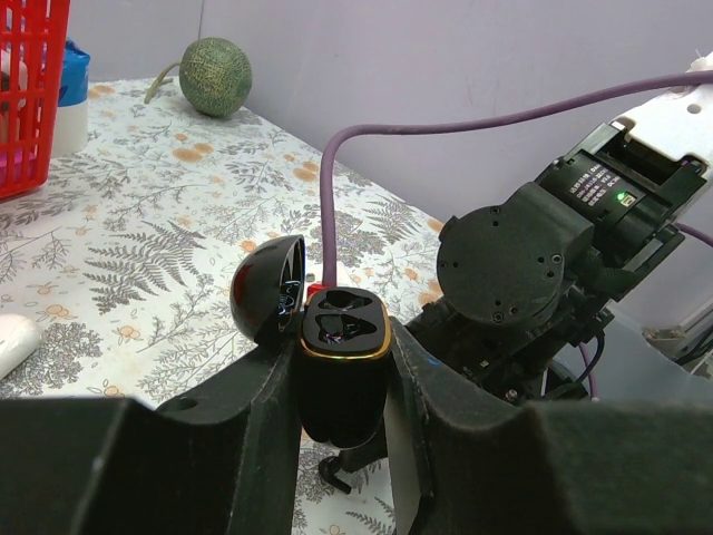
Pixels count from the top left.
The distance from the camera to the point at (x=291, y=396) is 3 inches.
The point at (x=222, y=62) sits 27 inches from the camera.
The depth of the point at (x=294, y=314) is 4 inches.
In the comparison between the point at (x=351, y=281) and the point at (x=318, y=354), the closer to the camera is the point at (x=318, y=354).
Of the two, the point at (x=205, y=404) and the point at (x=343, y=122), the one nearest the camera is the point at (x=205, y=404).
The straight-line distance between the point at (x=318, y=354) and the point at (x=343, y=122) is 30 inches.
